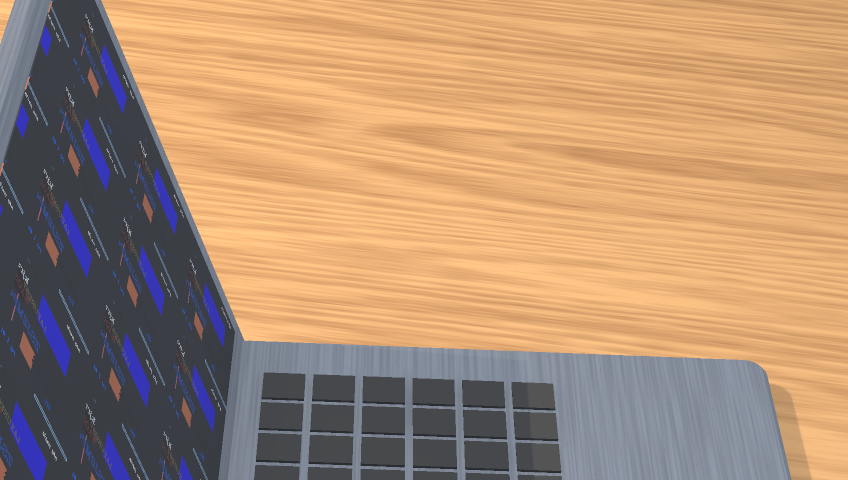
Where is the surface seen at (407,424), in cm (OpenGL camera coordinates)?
(-0.6, -6.9, -83.4)

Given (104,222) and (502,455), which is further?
(502,455)

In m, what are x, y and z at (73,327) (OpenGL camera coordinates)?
(-0.105, -0.026, -0.671)

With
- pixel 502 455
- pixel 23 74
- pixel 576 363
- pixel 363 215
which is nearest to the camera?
pixel 23 74

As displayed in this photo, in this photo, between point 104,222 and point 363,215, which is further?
point 363,215

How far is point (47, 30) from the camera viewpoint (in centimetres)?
72.2

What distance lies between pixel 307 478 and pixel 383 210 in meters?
0.208

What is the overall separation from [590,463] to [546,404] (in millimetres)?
37

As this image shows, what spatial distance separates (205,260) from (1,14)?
327mm

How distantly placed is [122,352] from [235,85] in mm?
376

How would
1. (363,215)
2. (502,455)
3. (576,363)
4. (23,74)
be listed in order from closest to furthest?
(23,74) → (502,455) → (576,363) → (363,215)

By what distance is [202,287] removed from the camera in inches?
32.75

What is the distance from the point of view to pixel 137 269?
2.473 feet

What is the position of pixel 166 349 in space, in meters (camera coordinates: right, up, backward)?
(-0.088, -0.037, -0.764)

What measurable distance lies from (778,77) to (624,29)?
0.282 feet

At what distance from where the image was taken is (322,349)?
87.1cm

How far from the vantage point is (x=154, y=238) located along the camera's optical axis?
784mm

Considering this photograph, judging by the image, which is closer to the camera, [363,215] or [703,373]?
[703,373]

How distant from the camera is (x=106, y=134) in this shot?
75.8 centimetres

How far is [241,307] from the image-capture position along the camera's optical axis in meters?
0.914

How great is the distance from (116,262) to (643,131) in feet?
1.272

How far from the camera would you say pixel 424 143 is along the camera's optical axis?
1.036m

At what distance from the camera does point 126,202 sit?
0.761 m
